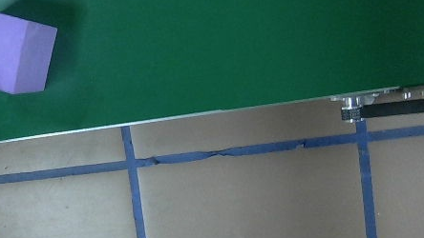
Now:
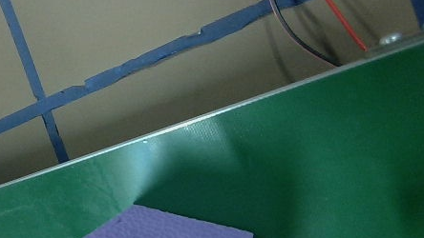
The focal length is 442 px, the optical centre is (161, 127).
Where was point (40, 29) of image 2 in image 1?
out of view
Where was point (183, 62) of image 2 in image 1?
out of view
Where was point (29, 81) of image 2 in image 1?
out of view
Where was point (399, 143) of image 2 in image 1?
out of view
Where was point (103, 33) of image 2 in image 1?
out of view
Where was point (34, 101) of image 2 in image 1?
out of view
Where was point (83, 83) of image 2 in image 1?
out of view
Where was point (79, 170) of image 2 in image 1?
out of view
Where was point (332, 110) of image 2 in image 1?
out of view
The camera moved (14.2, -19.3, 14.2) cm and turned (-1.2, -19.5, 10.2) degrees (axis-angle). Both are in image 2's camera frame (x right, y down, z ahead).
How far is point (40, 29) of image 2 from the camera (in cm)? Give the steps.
Same point in image 1: out of view, so can't triangulate
Depth by eye ~ 31.0 cm
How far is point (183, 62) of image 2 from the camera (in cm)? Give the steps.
Same point in image 1: out of view, so can't triangulate
Depth by eye ~ 26.5 cm
